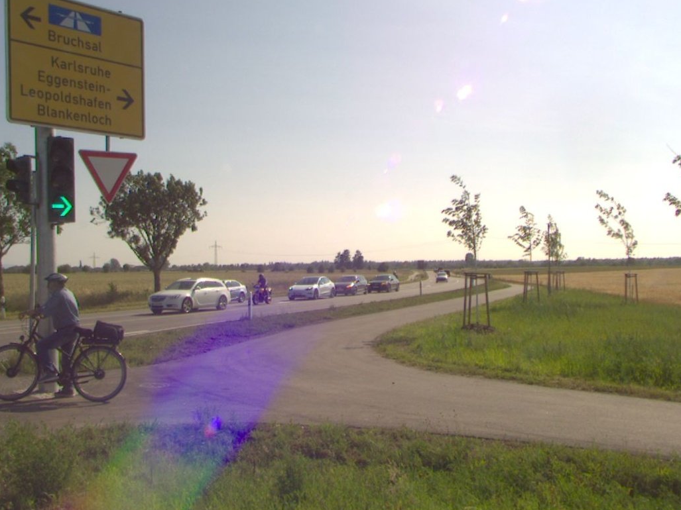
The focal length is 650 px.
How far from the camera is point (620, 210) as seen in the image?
121 ft

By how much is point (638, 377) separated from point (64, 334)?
29.8 ft

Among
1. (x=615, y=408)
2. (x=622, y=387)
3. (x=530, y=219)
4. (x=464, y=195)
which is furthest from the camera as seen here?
(x=530, y=219)

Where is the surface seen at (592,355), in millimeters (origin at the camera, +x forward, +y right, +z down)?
(14049, 5279, 2039)

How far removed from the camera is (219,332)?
60.6 ft

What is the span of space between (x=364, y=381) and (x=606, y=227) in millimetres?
30565

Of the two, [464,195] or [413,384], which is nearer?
[413,384]

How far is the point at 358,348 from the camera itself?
16.3 meters

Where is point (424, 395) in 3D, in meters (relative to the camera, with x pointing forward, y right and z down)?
(9.71, 1.23, 2.01)

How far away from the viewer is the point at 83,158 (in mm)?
9240

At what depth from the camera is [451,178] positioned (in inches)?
852

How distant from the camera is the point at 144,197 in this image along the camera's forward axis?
46243 mm

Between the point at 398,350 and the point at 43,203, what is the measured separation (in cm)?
841

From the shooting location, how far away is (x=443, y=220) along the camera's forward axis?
72.0 feet

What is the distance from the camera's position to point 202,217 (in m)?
52.2

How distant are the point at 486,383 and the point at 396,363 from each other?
9.49 ft

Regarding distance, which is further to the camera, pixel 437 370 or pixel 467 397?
pixel 437 370

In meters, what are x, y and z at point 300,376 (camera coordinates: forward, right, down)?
(11.22, -0.70, 2.03)

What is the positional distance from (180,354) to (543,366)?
7621 millimetres

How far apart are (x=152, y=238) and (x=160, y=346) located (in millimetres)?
32945

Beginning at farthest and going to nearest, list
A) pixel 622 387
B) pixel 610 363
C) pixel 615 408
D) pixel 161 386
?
pixel 610 363
pixel 622 387
pixel 161 386
pixel 615 408

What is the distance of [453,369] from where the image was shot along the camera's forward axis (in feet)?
41.2
